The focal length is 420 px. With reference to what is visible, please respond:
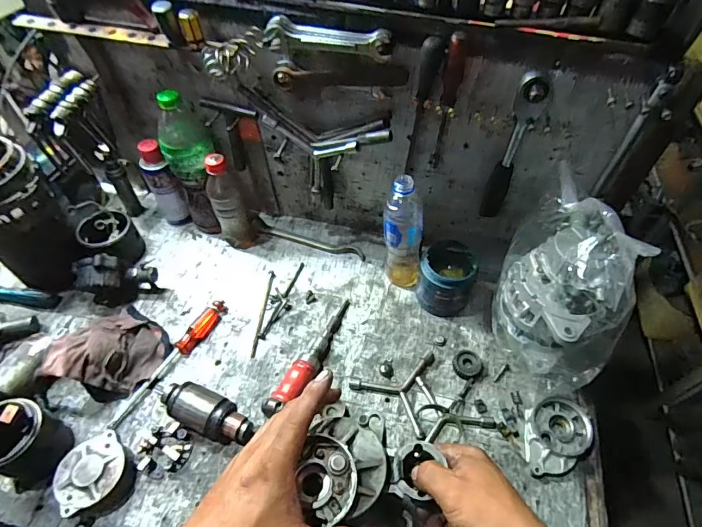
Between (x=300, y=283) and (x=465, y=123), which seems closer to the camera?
(x=465, y=123)

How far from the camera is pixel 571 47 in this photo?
483mm

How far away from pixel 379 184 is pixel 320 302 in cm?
22.9

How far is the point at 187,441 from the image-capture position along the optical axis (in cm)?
58.7

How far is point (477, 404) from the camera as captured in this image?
617 mm

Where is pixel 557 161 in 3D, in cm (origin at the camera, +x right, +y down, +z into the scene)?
(30.4, -15.0, 60.0)

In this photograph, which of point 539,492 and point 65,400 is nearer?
point 539,492

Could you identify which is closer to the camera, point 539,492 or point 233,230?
point 539,492

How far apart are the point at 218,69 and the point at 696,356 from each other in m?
1.63

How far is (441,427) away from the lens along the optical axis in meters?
0.59

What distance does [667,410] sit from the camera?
1349 millimetres

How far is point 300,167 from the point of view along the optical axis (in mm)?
753

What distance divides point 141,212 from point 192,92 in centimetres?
30.5

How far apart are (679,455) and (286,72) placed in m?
1.61

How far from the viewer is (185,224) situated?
854 millimetres

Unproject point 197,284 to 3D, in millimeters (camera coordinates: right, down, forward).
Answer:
(-270, 37, 762)

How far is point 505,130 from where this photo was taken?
588 millimetres

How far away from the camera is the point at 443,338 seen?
0.68 m

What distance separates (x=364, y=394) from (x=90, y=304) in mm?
492

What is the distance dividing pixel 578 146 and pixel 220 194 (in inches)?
21.81

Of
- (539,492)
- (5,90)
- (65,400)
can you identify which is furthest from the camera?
(5,90)

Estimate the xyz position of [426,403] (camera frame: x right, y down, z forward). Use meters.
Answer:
(0.112, 0.206, 0.616)

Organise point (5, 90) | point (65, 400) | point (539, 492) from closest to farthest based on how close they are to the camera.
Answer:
point (539, 492) < point (65, 400) < point (5, 90)
